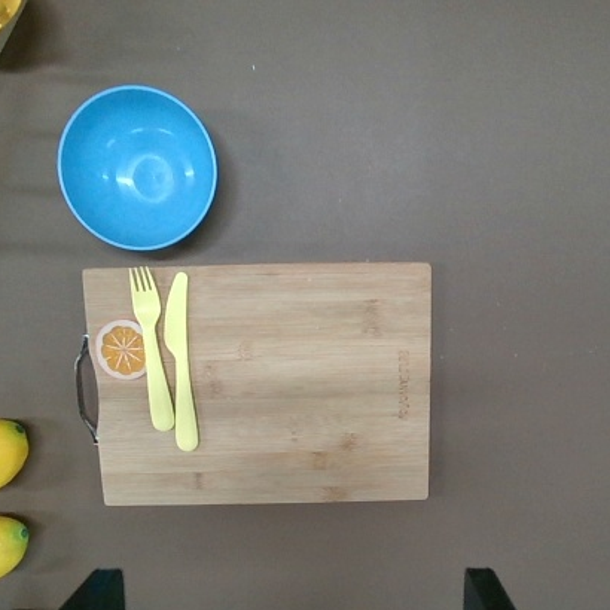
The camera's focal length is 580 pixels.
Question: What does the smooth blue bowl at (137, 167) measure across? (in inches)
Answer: 5.2 inches

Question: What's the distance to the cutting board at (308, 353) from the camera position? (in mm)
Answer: 554 millimeters

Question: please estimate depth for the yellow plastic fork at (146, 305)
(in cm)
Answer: 53.8 centimeters

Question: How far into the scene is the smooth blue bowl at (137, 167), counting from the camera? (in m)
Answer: 0.521 meters

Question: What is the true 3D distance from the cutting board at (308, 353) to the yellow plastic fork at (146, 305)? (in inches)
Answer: 6.2 inches

